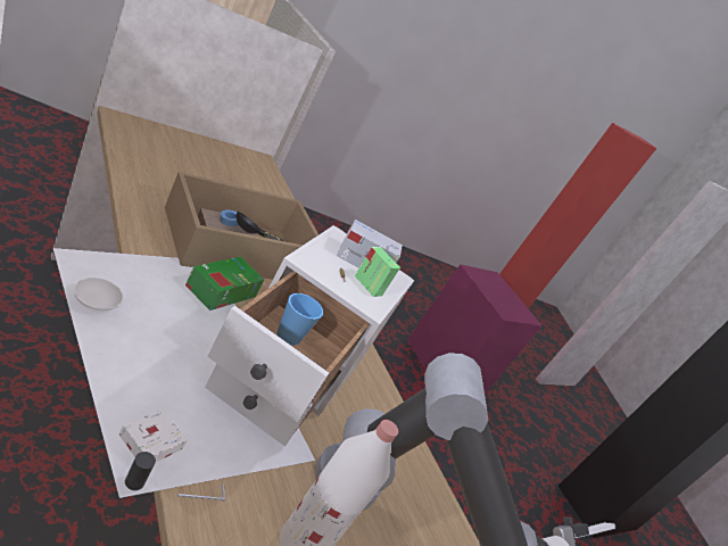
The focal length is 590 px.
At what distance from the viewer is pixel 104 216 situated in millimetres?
2209

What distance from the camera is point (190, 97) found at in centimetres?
204.3

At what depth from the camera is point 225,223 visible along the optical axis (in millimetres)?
1619

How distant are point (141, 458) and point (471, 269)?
2076 mm

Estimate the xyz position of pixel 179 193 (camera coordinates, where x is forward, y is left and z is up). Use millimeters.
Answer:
(1560, 488, 209)

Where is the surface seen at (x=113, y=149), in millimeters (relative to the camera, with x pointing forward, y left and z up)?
(1764, 749, 369)

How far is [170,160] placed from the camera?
1878 mm

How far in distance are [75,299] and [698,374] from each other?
2147 mm

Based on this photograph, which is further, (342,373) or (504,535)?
(342,373)

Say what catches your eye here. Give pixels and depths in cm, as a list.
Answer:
- bowl (98,294): 125.2 cm
- cylinder (140,471): 92.4 cm
- box (364,242): 127.4 cm

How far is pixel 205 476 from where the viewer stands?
1.033m

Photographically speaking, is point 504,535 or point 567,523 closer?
point 504,535

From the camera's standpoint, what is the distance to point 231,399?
1.163m

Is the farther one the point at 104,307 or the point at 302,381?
the point at 104,307

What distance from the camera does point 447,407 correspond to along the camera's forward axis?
3.263ft

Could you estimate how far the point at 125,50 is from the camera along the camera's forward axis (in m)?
1.868

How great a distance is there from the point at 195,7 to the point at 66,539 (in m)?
1.570

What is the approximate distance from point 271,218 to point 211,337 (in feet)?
1.882
